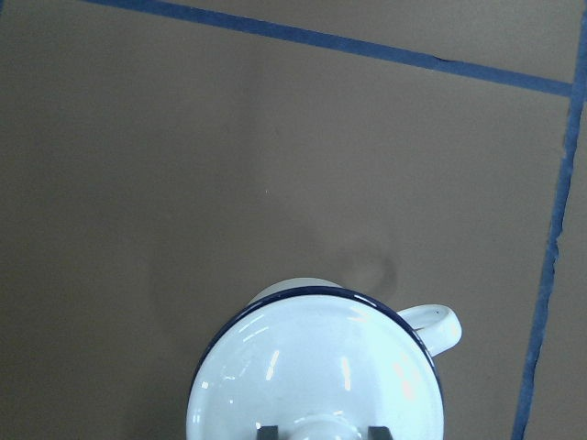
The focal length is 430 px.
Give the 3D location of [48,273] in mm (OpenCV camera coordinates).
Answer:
(-160, 33, 278)

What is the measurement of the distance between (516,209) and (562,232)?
0.035 meters

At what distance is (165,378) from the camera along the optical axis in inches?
10.93

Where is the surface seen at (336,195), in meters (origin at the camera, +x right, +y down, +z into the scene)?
(0.028, -0.018, 0.283)

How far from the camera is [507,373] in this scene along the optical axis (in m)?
0.283

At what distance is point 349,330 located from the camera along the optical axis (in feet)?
0.544

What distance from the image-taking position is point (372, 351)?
16.6cm

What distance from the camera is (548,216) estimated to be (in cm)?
28.5

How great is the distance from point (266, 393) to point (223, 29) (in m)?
0.231

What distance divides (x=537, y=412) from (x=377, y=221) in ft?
0.550

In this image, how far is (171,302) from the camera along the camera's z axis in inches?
10.99

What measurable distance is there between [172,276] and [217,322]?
1.65 inches

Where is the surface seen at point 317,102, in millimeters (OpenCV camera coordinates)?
(16, -80, 284)

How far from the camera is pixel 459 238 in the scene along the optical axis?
0.284 metres

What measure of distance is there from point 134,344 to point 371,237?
0.557 feet

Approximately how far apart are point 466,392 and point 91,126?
303 mm

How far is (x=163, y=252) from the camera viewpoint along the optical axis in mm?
280

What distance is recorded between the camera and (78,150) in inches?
11.02
